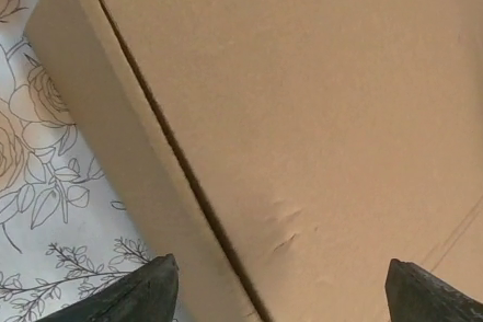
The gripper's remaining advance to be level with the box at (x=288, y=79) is 7.2 centimetres.
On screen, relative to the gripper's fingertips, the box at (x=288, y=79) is higher.
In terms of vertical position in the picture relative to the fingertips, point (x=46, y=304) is further down.
